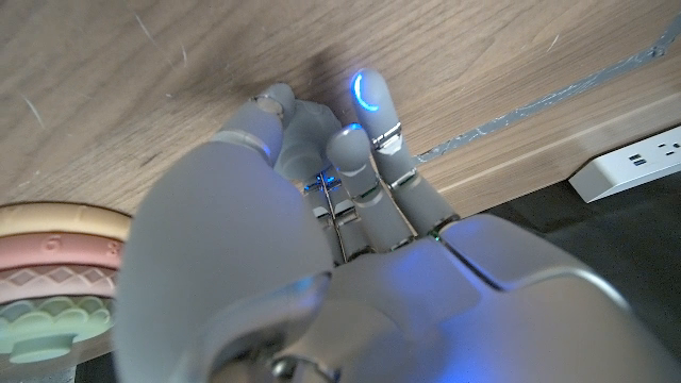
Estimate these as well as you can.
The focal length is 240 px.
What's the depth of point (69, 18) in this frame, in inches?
3.3 in from the camera.
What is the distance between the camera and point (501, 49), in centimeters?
That's 13.3 cm.
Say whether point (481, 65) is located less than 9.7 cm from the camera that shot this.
no
